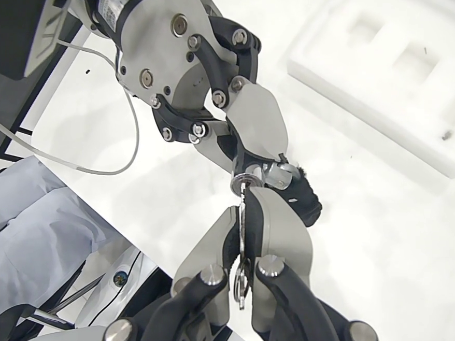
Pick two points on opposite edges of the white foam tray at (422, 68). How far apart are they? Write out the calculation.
Actual size ≈ 20.6 cm
Edge pixels: (374, 127), (454, 2)
Apparent size = √((454 − 374)² + (127 − 2)²) = 148 px
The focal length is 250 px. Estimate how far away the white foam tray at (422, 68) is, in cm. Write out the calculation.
Distance = focal length × actual size / apparent size = 250 × 20.6 / 148 = 34.8 cm
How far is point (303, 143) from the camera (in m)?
0.395
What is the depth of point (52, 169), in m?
0.497
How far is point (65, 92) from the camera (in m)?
0.508
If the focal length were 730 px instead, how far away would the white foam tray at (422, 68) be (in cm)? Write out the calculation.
Distance = focal length × actual size / apparent size = 730 × 20.6 / 148 = 101.6 cm
